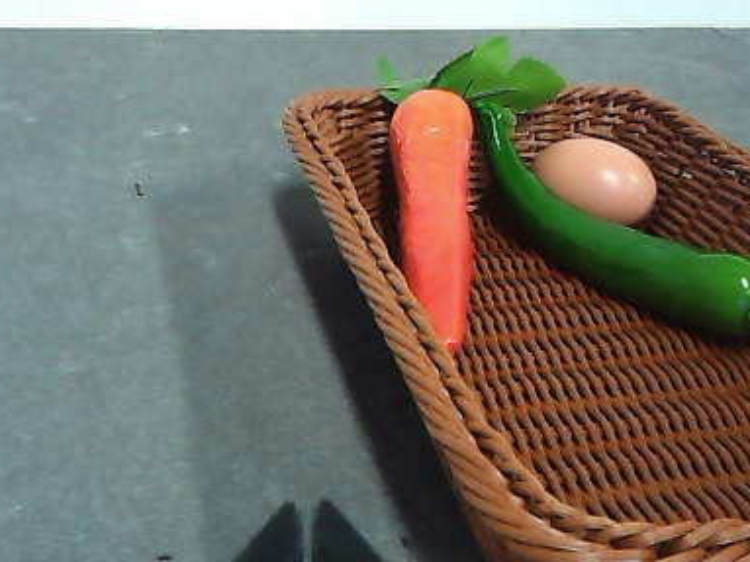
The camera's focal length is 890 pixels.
Prompt: Which horizontal direction in the frame leads the egg to the carrot?
Response: left

Prompt: To land on the egg, should the long green pepper move up or down on screen?
Response: up

Prompt: To get to the brown wicker basket located at (653, 472) in this view, which way must the carrot slide, left or right?
Response: right

Prompt: Quick one: in the image, is the long green pepper right of the carrot or left of it?
Response: right

